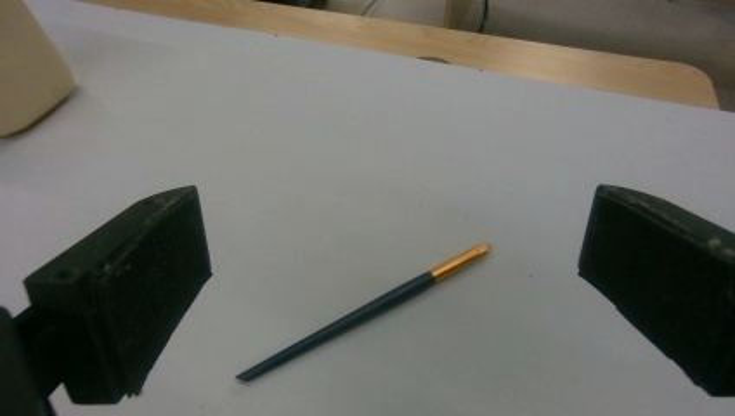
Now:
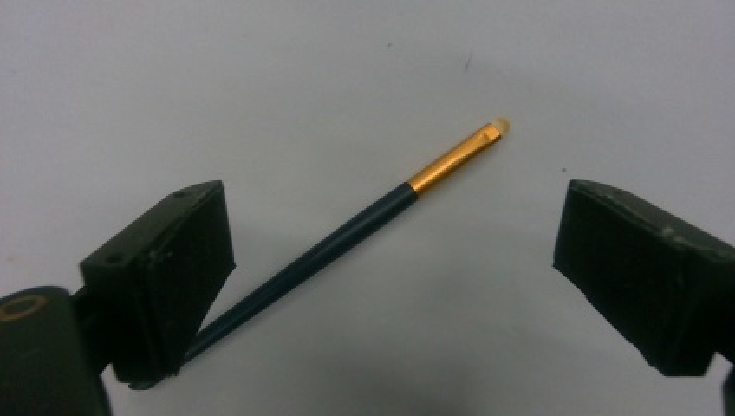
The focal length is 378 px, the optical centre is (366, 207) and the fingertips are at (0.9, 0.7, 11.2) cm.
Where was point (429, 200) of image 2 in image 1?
[443, 285]
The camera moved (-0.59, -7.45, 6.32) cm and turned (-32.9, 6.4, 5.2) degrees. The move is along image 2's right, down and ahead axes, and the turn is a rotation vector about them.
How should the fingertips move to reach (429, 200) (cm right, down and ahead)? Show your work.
Match in image 1: (443, 285)
Lens distortion: small
Corrected for the turn = (443, 285) rotated by (32.9, -6.4, -5.2) degrees = (398, 55)
Parallax in y = 55 − 200 = -145 px
Pixels from centre = 55 − 207 = -152 px
Depth = (focal length × move down − pixels from centre × move ahead) / parallax = (378 × (-7.45) − (-152) × 6.32) / (-145) = (-2816.1 − (-960.64)) / (-145) = -1855.46 / (-145) = 12.8 cm
Right of the camera = (x − centre x) × depth / focal length = (429 − 366) × 12.8 / 378 = 2.1 cm
Down from the camera = (y − centre y) × depth / focal length = (200 − 207) × 12.8 / 378 = -0.2 cm
Offset = (right, down, depth) − fingertips = (2.1, -0.2, 12.8) − (0.9, 0.7, 11.2) = (1.2, -0.9, 1.6) cm
Would closing now pinch that exact spot? no
